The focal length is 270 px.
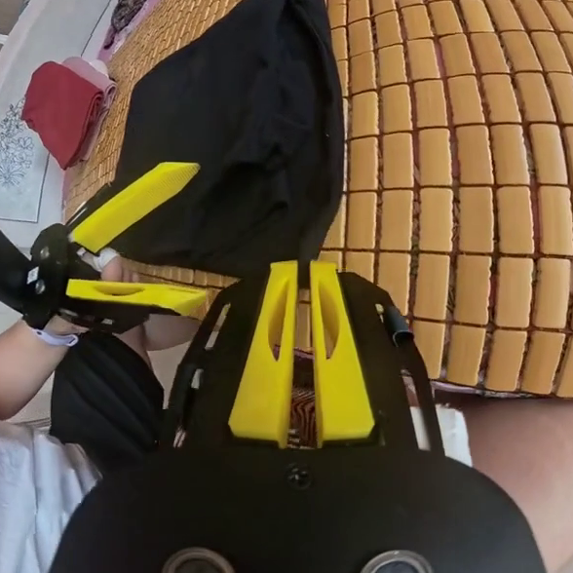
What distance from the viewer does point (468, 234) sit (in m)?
0.123

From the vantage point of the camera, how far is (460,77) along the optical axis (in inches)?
4.46

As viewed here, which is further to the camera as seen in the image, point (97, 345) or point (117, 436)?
point (97, 345)

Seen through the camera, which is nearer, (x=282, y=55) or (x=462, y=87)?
(x=462, y=87)

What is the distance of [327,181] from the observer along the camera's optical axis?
16.8 cm

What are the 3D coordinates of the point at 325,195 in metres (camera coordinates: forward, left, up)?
(0.169, -0.025, 0.058)

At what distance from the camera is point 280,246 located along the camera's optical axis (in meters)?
0.192

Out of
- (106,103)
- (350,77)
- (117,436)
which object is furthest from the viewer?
(106,103)

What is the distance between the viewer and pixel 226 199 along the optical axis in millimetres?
222

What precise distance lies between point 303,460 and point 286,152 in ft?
0.612

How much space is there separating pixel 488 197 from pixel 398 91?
0.294 ft

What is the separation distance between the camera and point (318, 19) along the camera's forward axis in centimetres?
15.3

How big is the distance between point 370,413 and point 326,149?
0.161 m

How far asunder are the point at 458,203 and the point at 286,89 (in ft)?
0.492

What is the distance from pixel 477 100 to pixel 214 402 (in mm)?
192

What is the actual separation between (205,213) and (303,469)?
227mm

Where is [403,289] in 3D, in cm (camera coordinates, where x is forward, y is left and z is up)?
(14.6, -6.6, -0.3)

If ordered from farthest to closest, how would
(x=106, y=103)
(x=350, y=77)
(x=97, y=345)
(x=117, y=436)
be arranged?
(x=106, y=103)
(x=97, y=345)
(x=117, y=436)
(x=350, y=77)

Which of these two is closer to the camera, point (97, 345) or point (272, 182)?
point (272, 182)

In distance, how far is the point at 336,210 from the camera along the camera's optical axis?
16.7 centimetres

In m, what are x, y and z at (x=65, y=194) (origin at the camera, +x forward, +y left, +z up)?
(0.819, 0.854, 0.330)

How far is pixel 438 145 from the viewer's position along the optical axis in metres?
0.128

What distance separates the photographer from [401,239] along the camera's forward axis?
146 millimetres
